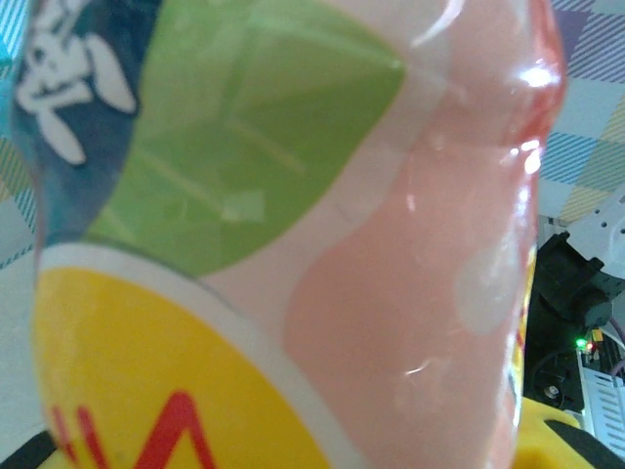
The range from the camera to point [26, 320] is 0.50 m.
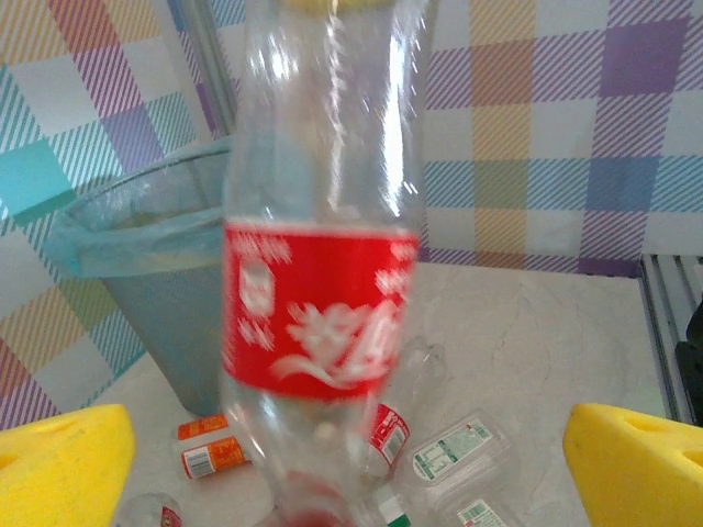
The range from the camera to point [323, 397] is 0.12 m.
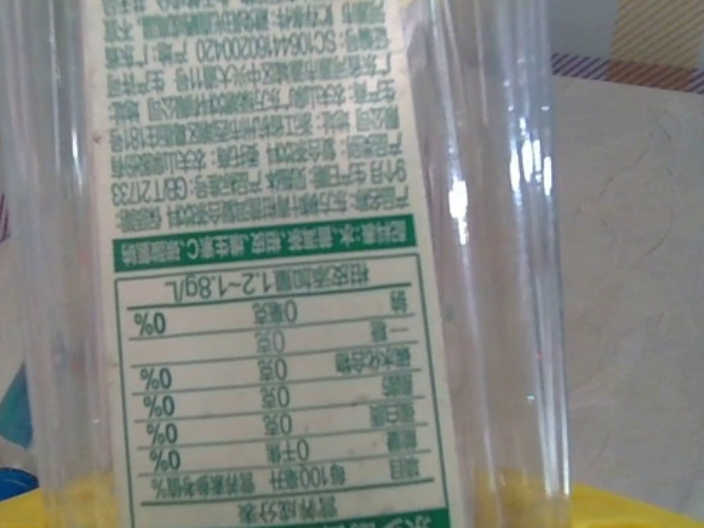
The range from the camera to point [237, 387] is 0.06 m.
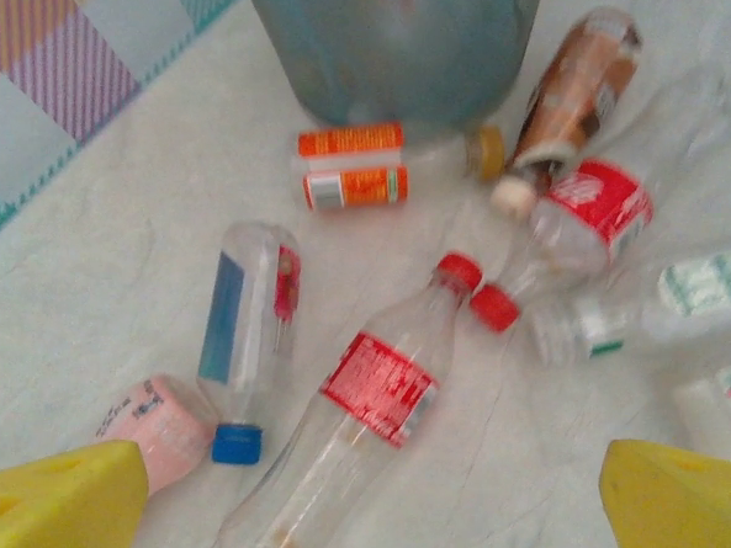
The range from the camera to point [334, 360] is 0.35 m.
